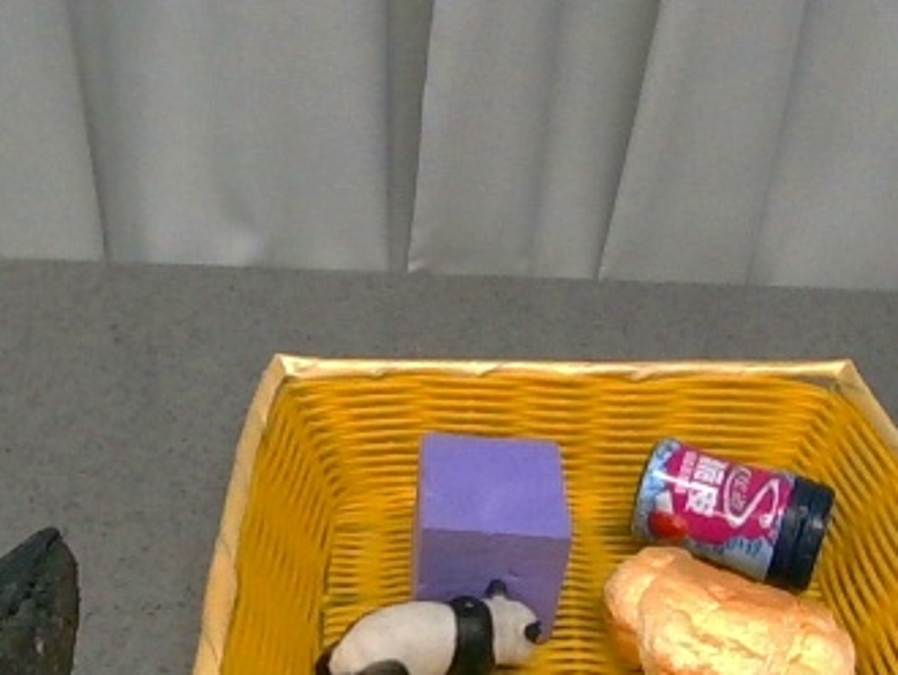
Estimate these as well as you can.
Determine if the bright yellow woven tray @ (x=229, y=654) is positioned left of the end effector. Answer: yes
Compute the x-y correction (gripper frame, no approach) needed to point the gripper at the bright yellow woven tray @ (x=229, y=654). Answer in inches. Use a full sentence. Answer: In the end effector's frame, pointing the fingers straight at the bright yellow woven tray @ (x=229, y=654) calls for a shift of 2.9 in to the left and 7.8 in down.
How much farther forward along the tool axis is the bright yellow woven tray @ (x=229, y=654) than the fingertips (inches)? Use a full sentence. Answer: Along where the gripper points, the separation between its tips and the bright yellow woven tray @ (x=229, y=654) is 7.4 in.
